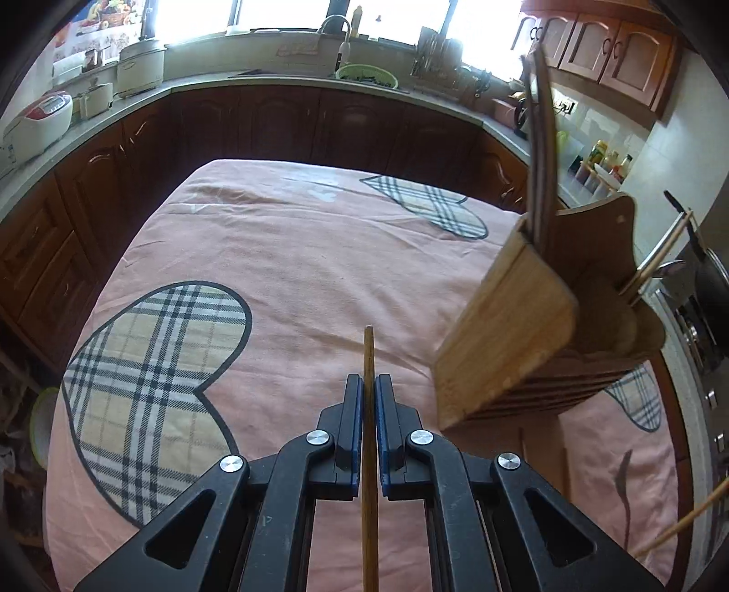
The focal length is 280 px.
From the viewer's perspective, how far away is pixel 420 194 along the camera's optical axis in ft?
1.250

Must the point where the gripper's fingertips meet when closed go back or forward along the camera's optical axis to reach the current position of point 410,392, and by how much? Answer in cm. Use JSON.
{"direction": "forward", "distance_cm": 6.0}

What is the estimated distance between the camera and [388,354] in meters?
0.205

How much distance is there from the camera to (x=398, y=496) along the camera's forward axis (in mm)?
66

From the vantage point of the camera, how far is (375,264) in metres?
0.261

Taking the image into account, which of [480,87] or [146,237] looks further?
[480,87]

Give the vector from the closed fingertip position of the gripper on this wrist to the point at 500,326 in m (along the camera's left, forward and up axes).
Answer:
(-0.067, 0.002, 0.027)

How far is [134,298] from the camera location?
17.9 centimetres

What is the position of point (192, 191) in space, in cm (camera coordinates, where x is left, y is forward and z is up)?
(22.6, 28.1, 15.5)

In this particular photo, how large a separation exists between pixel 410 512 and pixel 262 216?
0.969 ft

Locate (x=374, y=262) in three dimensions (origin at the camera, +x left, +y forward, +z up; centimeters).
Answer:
(-0.5, 26.3, 4.6)

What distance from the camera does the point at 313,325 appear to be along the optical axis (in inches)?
8.12

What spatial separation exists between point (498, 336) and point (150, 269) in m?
0.283

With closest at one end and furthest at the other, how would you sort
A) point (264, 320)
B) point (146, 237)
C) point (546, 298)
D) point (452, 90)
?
1. point (546, 298)
2. point (264, 320)
3. point (146, 237)
4. point (452, 90)

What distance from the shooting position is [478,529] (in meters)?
0.043

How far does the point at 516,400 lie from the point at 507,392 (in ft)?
0.104

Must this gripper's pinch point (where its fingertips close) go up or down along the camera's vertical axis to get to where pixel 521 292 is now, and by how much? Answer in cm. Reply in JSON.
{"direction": "up", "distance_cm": 4.4}

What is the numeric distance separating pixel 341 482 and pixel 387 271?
0.702 feet

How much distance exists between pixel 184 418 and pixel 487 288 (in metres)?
0.201

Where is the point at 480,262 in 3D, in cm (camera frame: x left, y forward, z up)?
(-13.0, 30.7, 5.7)

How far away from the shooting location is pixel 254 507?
0.057 meters

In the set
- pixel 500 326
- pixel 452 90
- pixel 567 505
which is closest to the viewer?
pixel 567 505

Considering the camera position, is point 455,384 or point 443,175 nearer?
point 455,384

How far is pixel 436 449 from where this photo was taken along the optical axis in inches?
2.84

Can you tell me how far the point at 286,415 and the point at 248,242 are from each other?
169mm

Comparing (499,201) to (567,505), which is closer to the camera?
(567,505)

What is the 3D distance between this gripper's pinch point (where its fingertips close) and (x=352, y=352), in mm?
71
